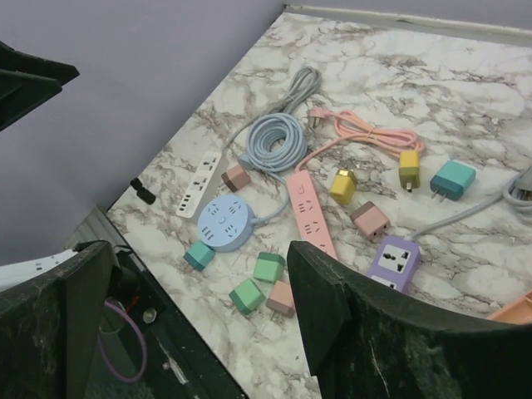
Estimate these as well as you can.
From where this photo was taken, how far away is the purple power strip located at <391, 270>? A rough figure will do. Answer in a sentence.
The purple power strip located at <391, 270> has a depth from the camera of 49 centimetres.
Relative to where the hand is now, is the purple power strip located at <391, 270> left or right? Answer in a sentence.
With the gripper as reference, the purple power strip located at <391, 270> sits to the right.
